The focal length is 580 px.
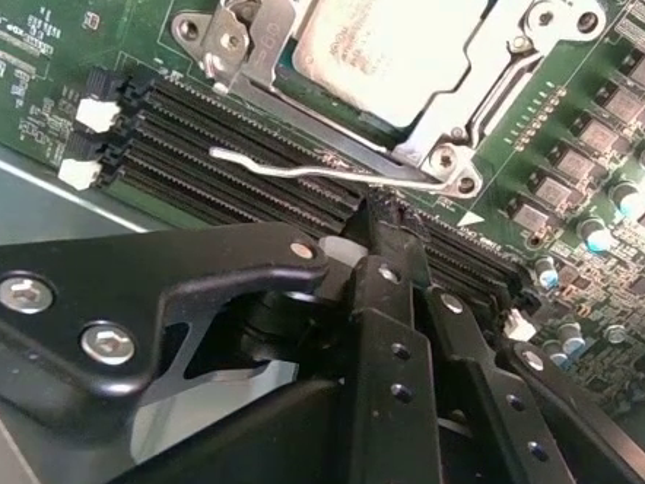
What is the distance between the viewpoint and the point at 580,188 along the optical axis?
0.588 ft

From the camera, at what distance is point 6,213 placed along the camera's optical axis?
0.171 m

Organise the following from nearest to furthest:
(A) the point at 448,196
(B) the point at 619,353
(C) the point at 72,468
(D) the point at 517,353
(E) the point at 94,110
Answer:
(C) the point at 72,468 → (D) the point at 517,353 → (E) the point at 94,110 → (A) the point at 448,196 → (B) the point at 619,353

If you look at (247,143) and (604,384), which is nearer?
(247,143)

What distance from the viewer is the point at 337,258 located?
12.6 cm

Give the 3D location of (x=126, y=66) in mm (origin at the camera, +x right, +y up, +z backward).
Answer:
(-57, 51, -172)

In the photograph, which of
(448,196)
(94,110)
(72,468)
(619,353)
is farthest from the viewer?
(619,353)

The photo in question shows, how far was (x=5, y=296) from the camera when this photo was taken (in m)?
0.070

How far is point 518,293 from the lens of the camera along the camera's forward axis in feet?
0.619

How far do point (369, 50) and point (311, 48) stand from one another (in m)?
0.016

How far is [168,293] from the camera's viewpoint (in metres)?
0.083

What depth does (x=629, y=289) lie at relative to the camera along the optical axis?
0.196 meters

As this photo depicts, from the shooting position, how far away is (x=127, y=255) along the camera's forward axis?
86mm

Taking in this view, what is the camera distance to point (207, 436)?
7.0 cm

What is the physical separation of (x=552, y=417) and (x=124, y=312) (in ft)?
0.250

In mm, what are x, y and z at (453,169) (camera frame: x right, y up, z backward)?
(39, 22, -173)

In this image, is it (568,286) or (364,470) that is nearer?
(364,470)

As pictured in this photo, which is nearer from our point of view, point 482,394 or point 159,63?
point 482,394

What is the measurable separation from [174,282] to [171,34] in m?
0.106

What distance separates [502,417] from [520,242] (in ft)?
0.380

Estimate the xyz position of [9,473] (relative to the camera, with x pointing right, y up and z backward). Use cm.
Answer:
(-3.5, -2.6, -6.5)

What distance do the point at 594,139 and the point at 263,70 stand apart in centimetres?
9.6

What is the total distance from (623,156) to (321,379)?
0.436 feet
